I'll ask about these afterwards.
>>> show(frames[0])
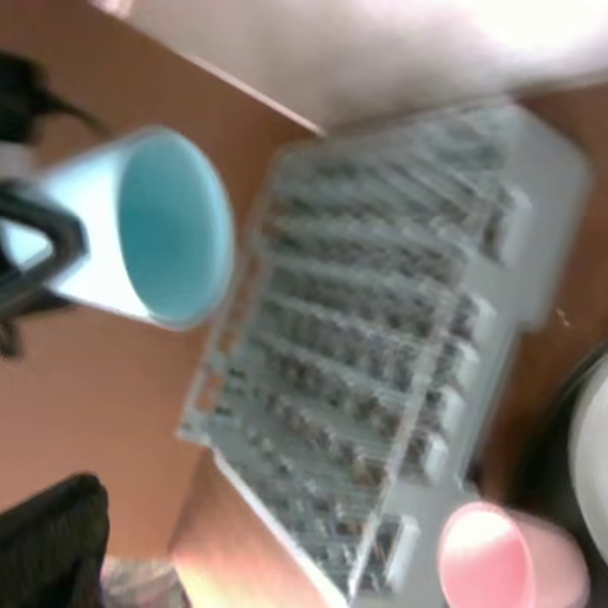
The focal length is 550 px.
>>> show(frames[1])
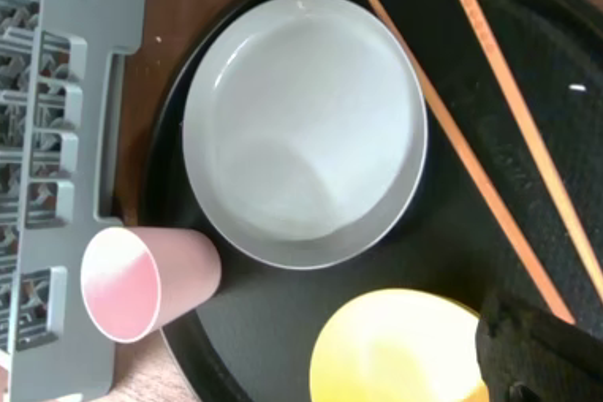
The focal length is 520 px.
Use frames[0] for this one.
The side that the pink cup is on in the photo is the right.
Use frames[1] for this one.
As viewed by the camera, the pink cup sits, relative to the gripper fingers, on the left.
